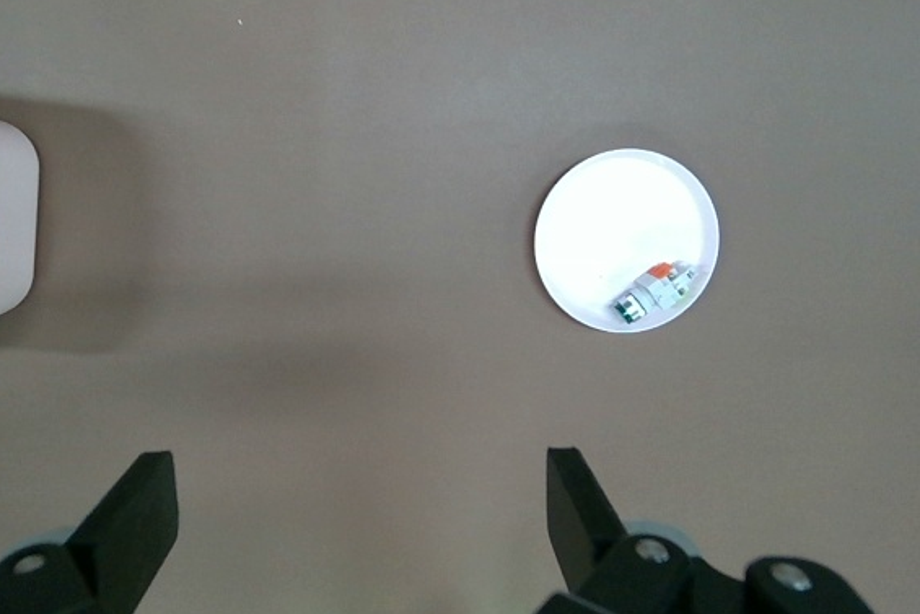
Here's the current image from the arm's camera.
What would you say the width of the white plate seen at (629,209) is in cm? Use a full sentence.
The white plate seen at (629,209) has a width of 18.6 centimetres.
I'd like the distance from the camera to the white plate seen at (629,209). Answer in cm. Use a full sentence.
From the lens, the white plate seen at (629,209) is about 64.0 centimetres away.
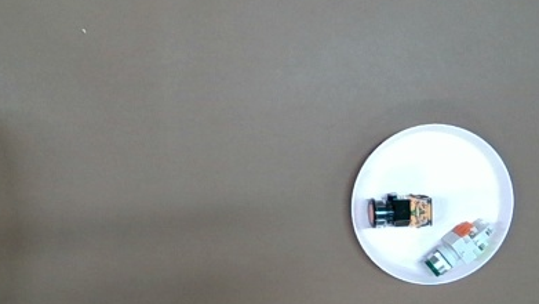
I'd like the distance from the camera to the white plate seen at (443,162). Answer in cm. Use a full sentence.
From the lens, the white plate seen at (443,162) is about 61.7 centimetres away.
